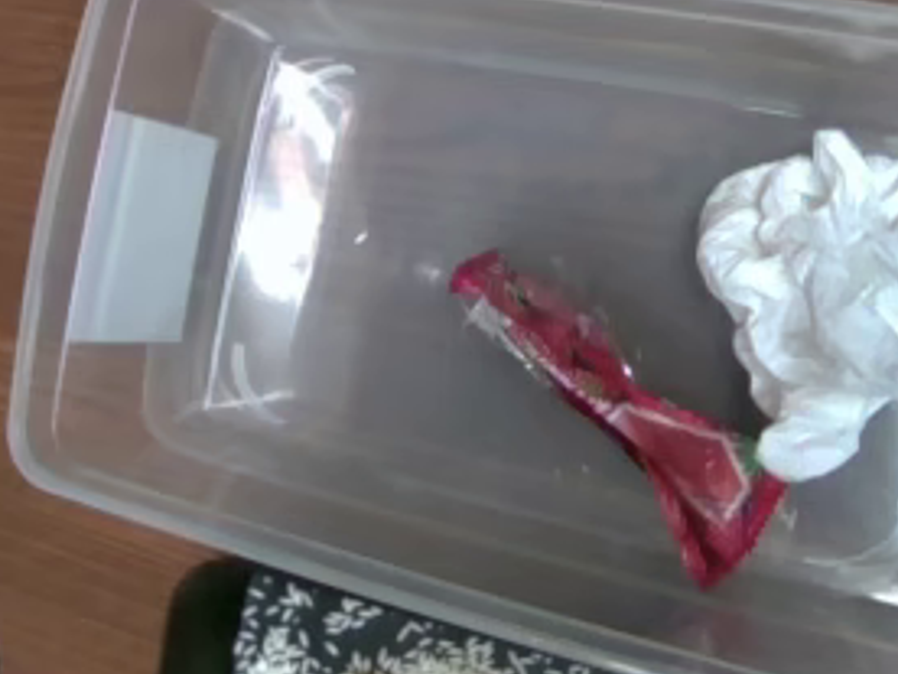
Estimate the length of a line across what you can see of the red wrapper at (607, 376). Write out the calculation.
Actual size: about 12.4 cm
Edge pixels: (513, 267), (752, 546)
Size in pixels = sqrt((752 - 513)^2 + (546 - 267)^2) = 367 px
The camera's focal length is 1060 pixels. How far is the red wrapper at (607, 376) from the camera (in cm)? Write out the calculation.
Depth = focal length * actual size / size in pixels = 1060 * 12.4 / 367 = 35.8 cm
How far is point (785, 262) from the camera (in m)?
0.322
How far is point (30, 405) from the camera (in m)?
0.346
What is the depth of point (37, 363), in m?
0.348
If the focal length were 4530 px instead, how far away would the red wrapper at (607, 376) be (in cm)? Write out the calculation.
Depth = focal length * actual size / size in pixels = 4530 * 12.4 / 367 = 153.1 cm
